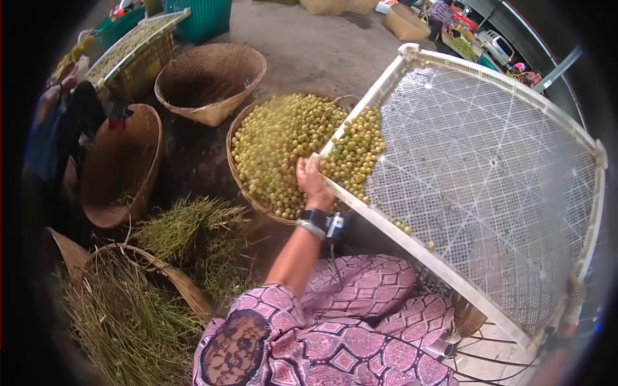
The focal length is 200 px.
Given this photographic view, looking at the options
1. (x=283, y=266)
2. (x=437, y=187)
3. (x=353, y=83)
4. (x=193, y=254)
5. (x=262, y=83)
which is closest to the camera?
(x=283, y=266)

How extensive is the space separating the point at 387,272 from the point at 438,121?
416 mm

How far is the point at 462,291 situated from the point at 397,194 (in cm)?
26.4

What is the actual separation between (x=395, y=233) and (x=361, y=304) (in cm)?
18.1

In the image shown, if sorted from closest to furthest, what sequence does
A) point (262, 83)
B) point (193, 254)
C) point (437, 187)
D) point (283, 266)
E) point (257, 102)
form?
point (283, 266), point (437, 187), point (193, 254), point (257, 102), point (262, 83)

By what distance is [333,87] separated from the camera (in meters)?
1.055

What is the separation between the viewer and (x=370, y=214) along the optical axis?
424 mm

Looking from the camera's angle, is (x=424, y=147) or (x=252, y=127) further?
(x=252, y=127)

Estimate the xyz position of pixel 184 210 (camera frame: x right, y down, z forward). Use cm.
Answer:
(-42.3, 2.3, 50.2)

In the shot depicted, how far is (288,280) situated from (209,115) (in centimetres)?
65.3

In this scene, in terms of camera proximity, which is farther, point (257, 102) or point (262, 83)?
point (262, 83)

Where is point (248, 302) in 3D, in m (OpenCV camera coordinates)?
(-0.104, 0.142, 0.241)

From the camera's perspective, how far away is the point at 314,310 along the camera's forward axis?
15.85 inches

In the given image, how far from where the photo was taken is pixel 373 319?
19.19 inches

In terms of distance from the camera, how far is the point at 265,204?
0.574m

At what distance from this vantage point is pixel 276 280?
1.080 feet

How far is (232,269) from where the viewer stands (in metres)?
0.584

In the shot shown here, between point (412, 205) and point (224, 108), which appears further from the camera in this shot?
point (224, 108)

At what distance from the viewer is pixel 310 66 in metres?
1.032

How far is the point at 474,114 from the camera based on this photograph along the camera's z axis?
375 mm

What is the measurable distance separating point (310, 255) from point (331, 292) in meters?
0.137

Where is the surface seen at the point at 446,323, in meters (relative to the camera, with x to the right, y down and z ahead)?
(0.294, 0.285, 0.333)

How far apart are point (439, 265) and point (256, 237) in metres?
0.591
